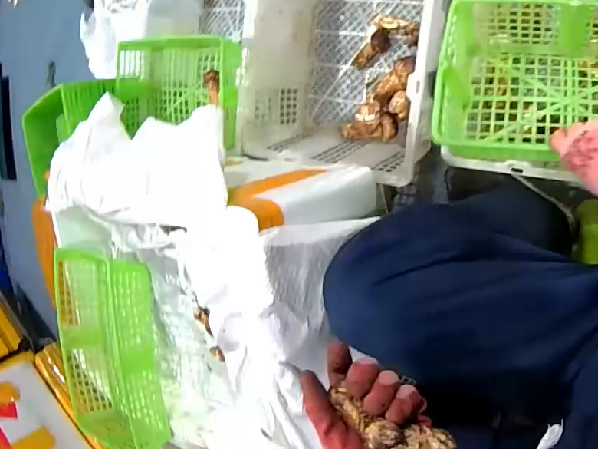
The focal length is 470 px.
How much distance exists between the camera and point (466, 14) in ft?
1.86

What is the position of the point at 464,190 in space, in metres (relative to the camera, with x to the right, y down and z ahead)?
(0.288, -0.058, 0.784)

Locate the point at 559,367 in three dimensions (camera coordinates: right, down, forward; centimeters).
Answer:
(20.8, 13.2, 34.8)

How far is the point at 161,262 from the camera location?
76.1cm

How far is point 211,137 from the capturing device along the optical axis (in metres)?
0.56

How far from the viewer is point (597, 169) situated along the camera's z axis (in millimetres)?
390

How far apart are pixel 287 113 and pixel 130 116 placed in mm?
364

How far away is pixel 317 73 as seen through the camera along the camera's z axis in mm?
924

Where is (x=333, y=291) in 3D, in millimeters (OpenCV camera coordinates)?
(31, 65, 464)

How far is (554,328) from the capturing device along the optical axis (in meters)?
0.35

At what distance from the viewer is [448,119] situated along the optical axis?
0.61 meters

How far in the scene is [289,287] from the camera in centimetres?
54.4

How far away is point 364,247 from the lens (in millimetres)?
457
